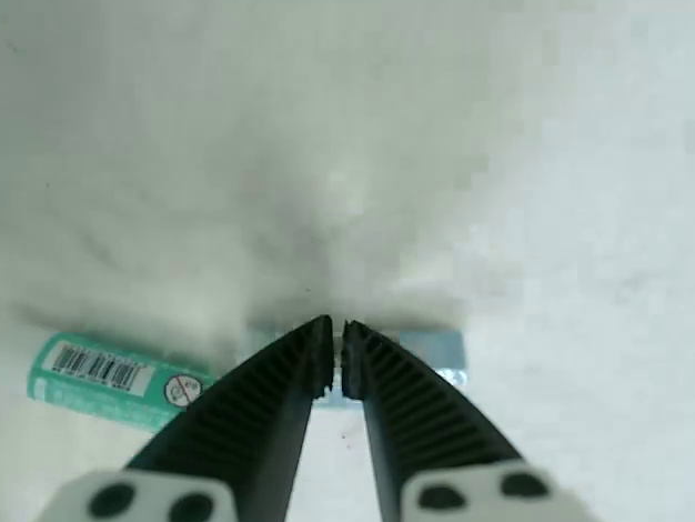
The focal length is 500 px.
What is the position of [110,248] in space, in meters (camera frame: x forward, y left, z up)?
(0.149, 0.069, 0.004)

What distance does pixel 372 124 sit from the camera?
122 millimetres

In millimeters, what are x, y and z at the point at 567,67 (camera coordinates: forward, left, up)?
(110, -49, 43)

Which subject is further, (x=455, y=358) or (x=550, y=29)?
(x=455, y=358)

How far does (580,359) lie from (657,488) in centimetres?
6.4

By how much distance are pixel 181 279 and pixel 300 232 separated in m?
0.041

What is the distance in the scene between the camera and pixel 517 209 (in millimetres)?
128

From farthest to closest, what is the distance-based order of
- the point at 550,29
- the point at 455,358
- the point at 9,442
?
the point at 9,442 > the point at 455,358 > the point at 550,29

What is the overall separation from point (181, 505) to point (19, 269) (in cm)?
11.9

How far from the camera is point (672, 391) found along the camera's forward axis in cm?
14.9

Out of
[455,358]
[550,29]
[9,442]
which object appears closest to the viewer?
[550,29]

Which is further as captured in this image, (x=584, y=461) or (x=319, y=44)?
(x=584, y=461)

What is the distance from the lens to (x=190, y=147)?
0.131m

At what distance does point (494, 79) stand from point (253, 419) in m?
0.090

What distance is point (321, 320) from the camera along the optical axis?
0.131 metres

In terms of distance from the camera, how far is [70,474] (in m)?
0.198

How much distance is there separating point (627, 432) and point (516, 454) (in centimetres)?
9.9

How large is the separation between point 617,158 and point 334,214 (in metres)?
0.071

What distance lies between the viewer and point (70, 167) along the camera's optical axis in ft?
0.452

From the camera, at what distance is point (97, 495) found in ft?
0.235

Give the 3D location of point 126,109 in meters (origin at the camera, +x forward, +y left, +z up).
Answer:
(0.128, 0.056, 0.038)

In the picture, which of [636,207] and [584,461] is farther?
[584,461]

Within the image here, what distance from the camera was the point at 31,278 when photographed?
0.157 meters
